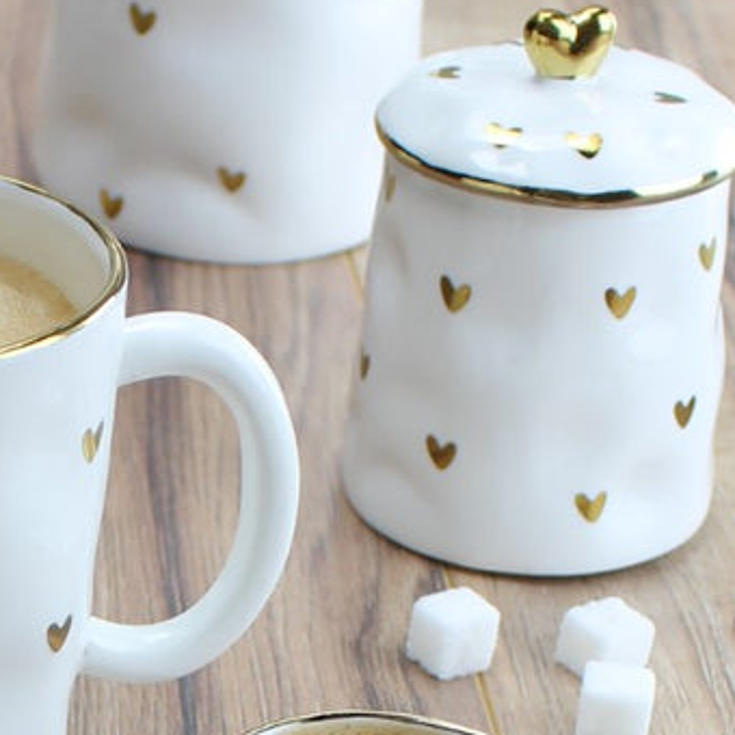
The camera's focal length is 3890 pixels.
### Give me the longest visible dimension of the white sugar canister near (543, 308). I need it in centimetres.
12.2 cm.

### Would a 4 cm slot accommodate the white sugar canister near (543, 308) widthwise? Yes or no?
No.

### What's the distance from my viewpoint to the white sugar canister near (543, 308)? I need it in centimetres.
83.0 cm.

